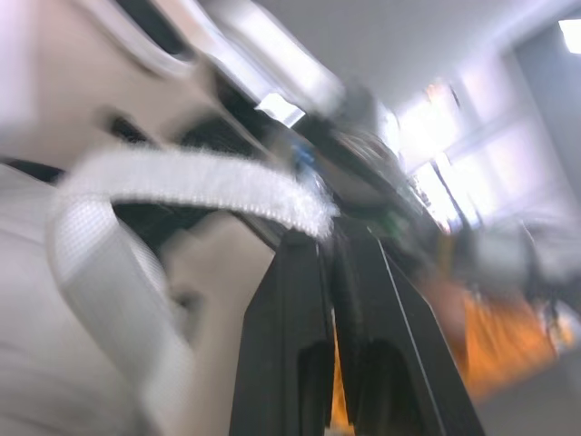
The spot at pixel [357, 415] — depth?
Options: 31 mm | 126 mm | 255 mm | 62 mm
62 mm
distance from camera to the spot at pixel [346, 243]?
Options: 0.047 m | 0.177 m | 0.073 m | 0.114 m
0.073 m
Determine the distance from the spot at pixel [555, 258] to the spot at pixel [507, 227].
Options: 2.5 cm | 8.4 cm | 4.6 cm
4.6 cm
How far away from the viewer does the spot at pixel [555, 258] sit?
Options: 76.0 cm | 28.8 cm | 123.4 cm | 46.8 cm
28.8 cm
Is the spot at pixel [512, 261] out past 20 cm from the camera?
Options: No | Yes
Yes
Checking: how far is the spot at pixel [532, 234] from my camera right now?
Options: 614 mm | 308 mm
308 mm
